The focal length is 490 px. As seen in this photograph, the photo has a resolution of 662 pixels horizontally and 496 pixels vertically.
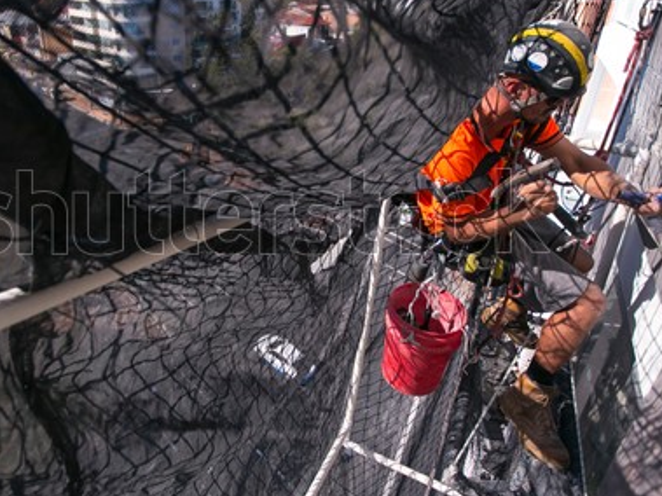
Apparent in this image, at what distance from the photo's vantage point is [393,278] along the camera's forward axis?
241cm

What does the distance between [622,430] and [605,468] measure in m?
0.18

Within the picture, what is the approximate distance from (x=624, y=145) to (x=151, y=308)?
201 centimetres

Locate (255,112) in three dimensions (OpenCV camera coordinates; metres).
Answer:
(-0.13, -0.23, 0.82)

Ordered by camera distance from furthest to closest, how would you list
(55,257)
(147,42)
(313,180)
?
(313,180) → (55,257) → (147,42)

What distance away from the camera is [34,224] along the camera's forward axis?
70cm

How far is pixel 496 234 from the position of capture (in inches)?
74.8

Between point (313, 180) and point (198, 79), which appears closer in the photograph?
point (198, 79)

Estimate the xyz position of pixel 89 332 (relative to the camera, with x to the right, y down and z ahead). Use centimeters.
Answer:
(-50, 18, 95)

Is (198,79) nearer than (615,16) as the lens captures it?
Yes

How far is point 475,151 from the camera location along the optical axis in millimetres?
1721

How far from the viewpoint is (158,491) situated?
128 cm

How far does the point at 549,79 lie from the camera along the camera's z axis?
5.13ft

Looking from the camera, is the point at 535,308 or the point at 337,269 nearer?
the point at 337,269

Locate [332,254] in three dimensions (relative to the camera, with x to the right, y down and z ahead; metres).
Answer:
(0.00, 0.02, 1.58)

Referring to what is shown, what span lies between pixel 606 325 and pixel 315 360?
4.00ft

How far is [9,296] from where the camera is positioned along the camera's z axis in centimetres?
71

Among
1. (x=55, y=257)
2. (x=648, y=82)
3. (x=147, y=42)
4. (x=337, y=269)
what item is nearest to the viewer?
(x=147, y=42)

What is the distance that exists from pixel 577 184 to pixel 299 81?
4.57 feet

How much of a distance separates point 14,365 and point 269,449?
0.97 metres

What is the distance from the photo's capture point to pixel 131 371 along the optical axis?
3.47 feet

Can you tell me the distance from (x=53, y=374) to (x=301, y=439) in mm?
1032

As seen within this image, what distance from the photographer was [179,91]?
0.71 metres
